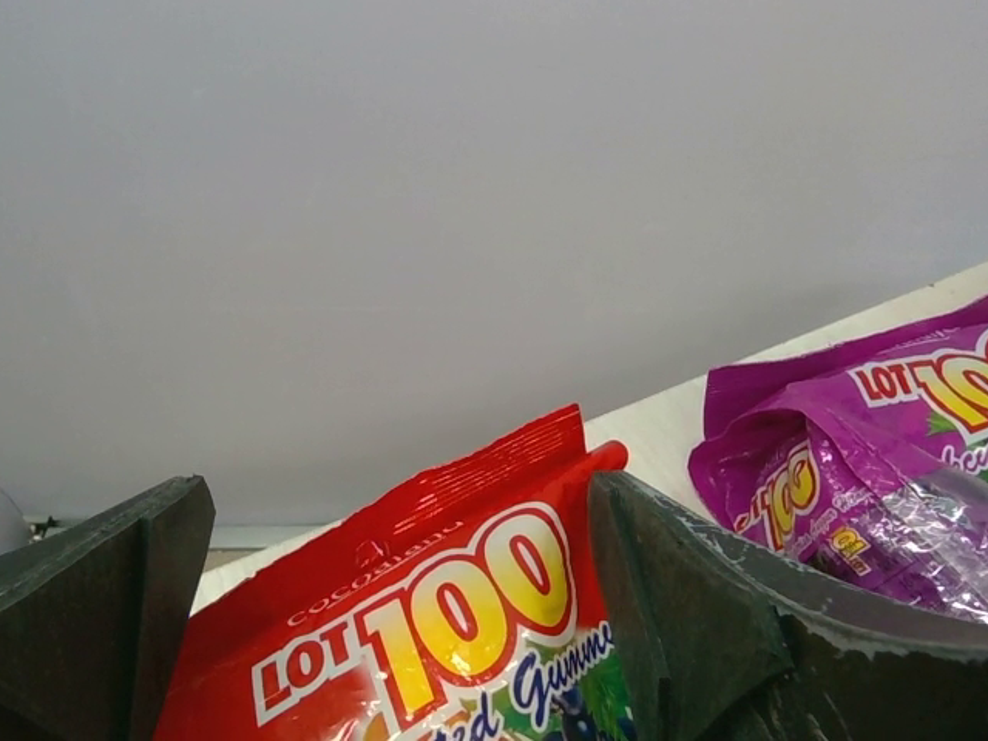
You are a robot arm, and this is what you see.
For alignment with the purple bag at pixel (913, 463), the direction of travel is right.
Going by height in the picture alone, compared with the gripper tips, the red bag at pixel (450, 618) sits lower.
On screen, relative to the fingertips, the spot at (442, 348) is higher.
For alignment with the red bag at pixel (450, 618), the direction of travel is right.
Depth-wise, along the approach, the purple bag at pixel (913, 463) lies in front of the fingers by 7 millimetres.
